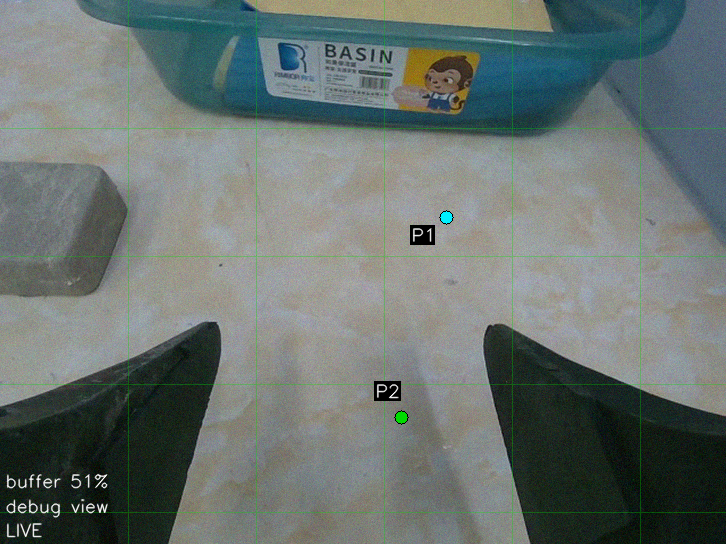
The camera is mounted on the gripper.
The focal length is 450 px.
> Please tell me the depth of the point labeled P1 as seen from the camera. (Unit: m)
Approx. 0.270 m
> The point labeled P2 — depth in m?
Approx. 0.205 m
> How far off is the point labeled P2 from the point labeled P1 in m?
Approx. 0.125 m
